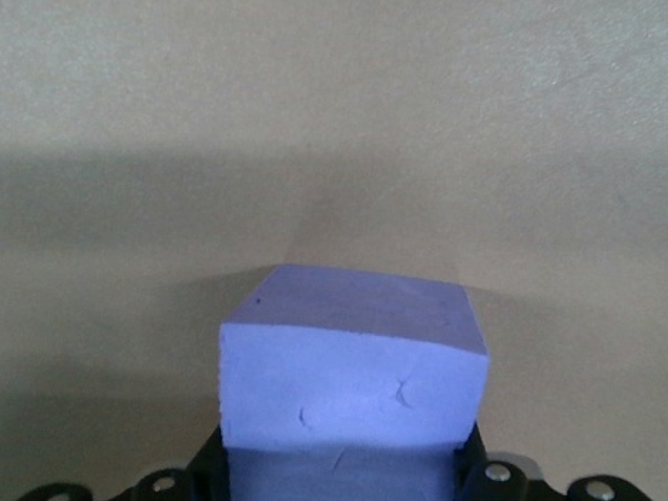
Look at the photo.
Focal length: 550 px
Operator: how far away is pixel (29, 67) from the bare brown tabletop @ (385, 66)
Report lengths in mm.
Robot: Roughly 109 mm
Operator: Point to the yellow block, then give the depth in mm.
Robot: Not visible
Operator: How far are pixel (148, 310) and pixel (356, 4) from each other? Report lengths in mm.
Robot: Roughly 117 mm
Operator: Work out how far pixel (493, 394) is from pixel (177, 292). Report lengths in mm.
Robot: Roughly 109 mm
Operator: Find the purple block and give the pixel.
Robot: (349, 387)
